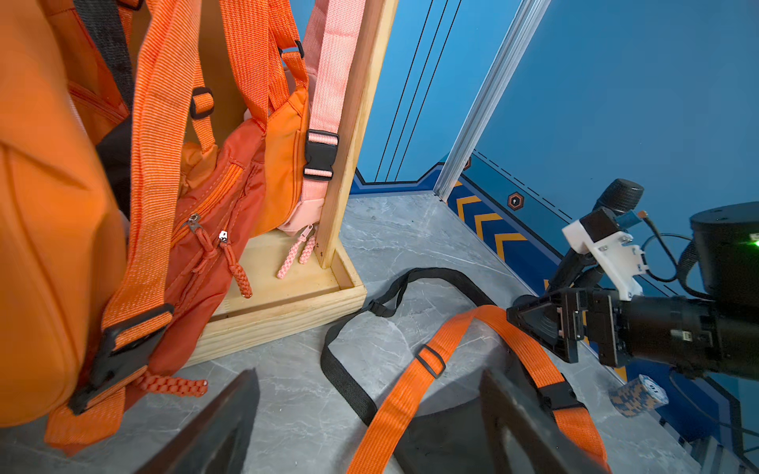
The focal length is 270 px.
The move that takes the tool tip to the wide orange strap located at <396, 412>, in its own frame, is 1 inch to the right, 10 inches down and 5 inches forward.
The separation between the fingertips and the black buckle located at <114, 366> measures 7 inches.
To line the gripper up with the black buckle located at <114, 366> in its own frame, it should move 6 inches left and 2 inches down.
